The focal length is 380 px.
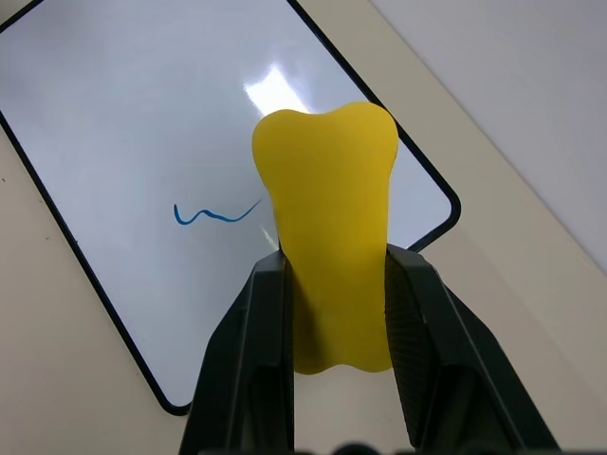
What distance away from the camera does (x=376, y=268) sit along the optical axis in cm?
9.3

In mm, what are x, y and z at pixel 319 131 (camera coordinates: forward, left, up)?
(92, -5, 24)

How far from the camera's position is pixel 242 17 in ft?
0.875

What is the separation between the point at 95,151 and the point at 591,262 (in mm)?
335

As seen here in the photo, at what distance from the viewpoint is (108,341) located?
0.777ft

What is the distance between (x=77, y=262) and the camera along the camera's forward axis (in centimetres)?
24.7

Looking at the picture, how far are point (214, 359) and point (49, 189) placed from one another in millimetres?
255

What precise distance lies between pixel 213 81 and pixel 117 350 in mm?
192

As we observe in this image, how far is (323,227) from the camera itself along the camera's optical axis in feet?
0.305

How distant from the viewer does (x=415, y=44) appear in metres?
0.255

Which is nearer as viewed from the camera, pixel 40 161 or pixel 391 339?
pixel 391 339

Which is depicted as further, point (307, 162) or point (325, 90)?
point (325, 90)

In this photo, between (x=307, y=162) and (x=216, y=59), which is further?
(x=216, y=59)

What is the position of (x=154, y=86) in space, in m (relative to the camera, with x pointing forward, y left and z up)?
(0.263, 0.102, 0.100)

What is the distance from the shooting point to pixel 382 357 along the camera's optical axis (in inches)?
3.73

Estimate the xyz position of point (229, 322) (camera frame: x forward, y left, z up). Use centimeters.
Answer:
(7.1, 1.3, -1.8)

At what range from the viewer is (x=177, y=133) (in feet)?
0.837

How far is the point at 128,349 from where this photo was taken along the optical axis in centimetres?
23.5

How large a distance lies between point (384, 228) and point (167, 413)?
0.201 metres

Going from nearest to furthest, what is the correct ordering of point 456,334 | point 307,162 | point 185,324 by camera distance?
point 456,334, point 307,162, point 185,324

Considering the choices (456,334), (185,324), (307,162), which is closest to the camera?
(456,334)

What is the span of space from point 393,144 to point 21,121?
0.956 ft

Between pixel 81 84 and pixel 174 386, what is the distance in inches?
8.66
